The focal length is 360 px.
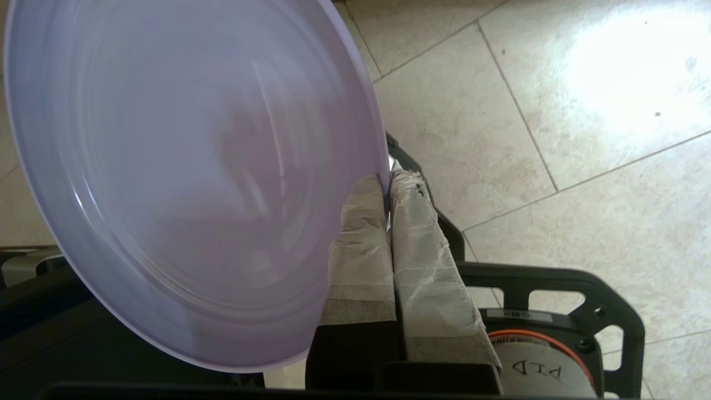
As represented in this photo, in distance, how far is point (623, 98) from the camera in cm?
56.4

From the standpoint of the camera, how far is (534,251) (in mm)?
668

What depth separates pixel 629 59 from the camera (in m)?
0.549

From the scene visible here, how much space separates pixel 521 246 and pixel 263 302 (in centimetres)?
60.6

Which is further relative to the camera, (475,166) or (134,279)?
(475,166)

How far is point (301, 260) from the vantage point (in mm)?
179

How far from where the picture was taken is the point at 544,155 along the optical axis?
61.9cm

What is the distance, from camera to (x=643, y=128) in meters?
0.567

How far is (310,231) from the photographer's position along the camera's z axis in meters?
0.174

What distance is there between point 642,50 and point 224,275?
671mm

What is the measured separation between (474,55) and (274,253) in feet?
1.842

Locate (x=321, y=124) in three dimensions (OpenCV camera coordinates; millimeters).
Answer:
(-16, -33, 155)

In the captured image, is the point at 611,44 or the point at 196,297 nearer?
the point at 196,297

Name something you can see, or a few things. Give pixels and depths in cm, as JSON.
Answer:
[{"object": "plate", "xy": [183, 177], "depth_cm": 19.1}]

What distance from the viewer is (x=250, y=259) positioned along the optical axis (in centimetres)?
19.1

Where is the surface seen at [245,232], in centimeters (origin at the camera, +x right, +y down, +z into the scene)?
(-6.0, 1.6, 19.0)

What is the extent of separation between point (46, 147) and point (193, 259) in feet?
0.292
